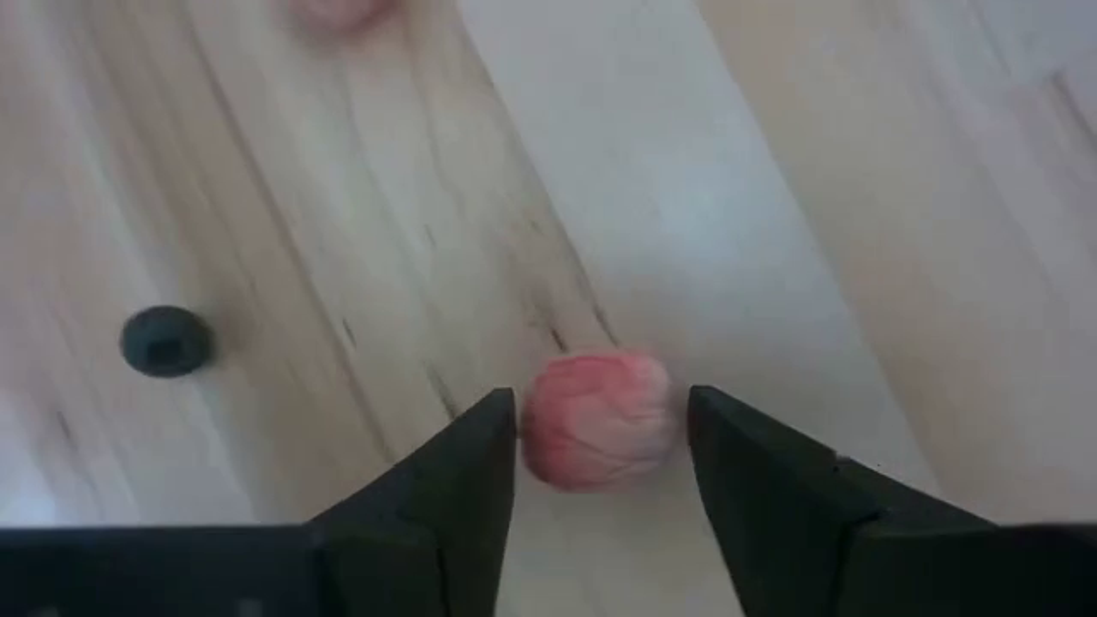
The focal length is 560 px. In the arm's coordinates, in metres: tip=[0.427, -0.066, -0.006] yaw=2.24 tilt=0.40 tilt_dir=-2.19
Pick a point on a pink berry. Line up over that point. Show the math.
Pink berry: at (595, 420)
Where the gripper would land: (604, 407)
Error right in the picture ≈ -0.001 m
Error up in the picture ≈ 0.001 m
Picture right, in the arm's axes = (cos(yaw), sin(yaw)) = (cos(2.24), sin(2.24)) = (-0.620, 0.784)
Picture up, in the arm's axes = (-sin(yaw), cos(yaw)) = (-0.784, -0.620)
Move = error right * picture right + error up * picture up = -0.001 * (-0.620, 0.784) + 0.001 * (-0.784, -0.620) = (0.000, -0.001) m
Goal = tip + move = (0.427, -0.066) + (0.000, -0.001) = (0.427, -0.067) m
Length of the move = sqrt(0.000^2 + (-0.001)^2) = 0.001 m
Already lined up (within 0.02 m)? 0.001 < 0.02, so yes
